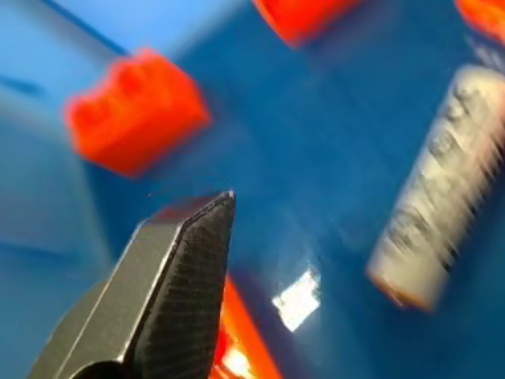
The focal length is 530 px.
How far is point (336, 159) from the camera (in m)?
0.13
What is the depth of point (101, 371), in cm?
5.7
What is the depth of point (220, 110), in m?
0.15
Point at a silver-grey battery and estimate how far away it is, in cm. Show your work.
Pixel: (447, 187)
Opposite edges: (393, 298), (500, 73)
Size in pixels = √((500 - 393)² + (298 - 73)²) = 249 px
Actual size ≈ 5.2 cm
Depth = focal length × actual size / size in pixels = 530 × 5.2 / 249 = 11.1 cm
